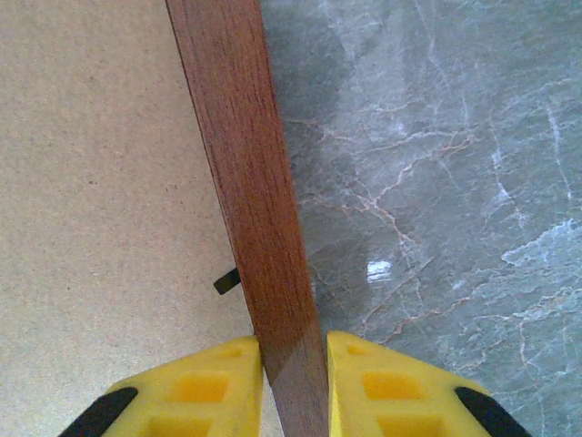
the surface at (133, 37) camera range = 7.7 cm
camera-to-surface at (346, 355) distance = 7.6 cm
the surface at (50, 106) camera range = 8.1 cm
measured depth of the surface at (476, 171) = 8.9 cm
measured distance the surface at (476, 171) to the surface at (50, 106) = 10.3 cm
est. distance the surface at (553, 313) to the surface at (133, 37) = 13.6 cm
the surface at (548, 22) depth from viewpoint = 7.7 cm
